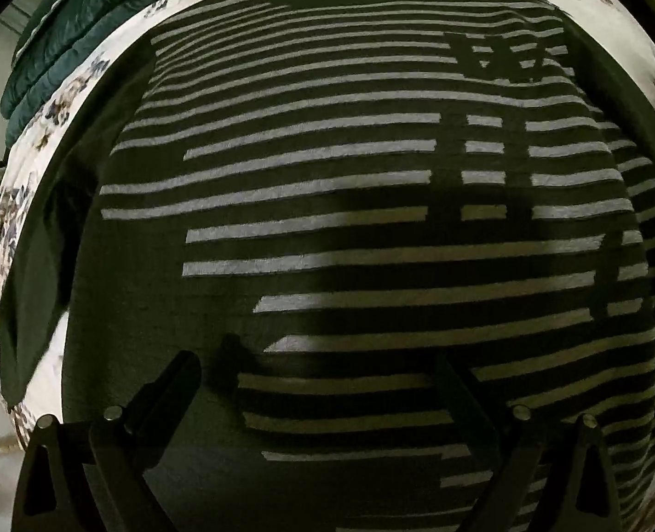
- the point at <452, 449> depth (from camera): 9.2 centimetres
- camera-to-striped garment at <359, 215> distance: 11.8 centimetres
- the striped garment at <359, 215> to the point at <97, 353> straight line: 18.2 centimetres
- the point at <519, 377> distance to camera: 9.2 centimetres
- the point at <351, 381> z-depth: 10.6 centimetres
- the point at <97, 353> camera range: 13.2 centimetres
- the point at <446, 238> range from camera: 10.9 centimetres
